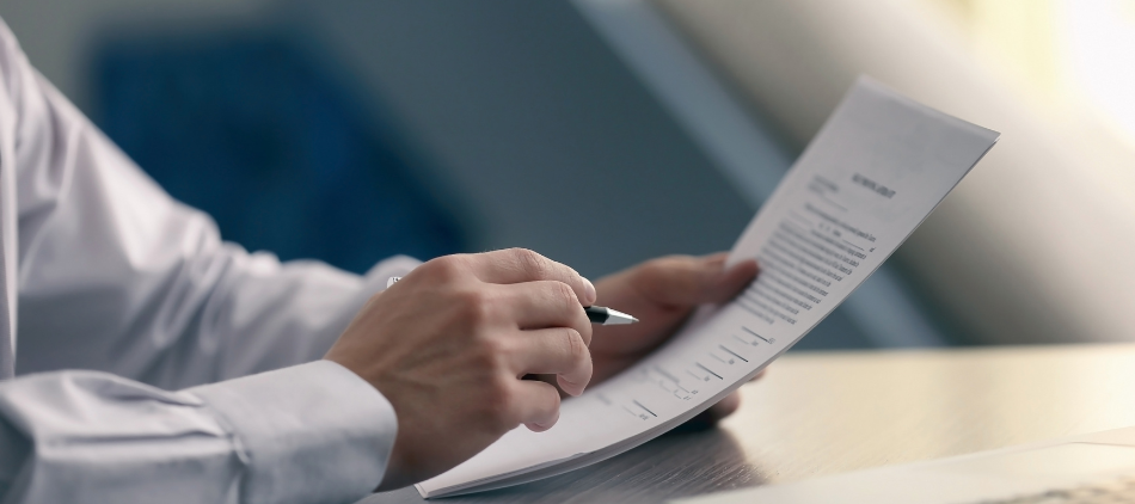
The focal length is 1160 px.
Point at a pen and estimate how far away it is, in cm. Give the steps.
Location: (591, 313)
Edges: (386, 282), (637, 320)
Size in pixels = sqrt((637 - 386)**2 + (320 - 282)**2) = 254 px
True size ~ 13.0 cm
Depth = focal length * true size / size in pixels = 1160 * 13.0 / 254 = 59.4 cm
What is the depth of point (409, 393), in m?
0.518
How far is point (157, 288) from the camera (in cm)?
84.0
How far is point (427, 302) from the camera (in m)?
0.544
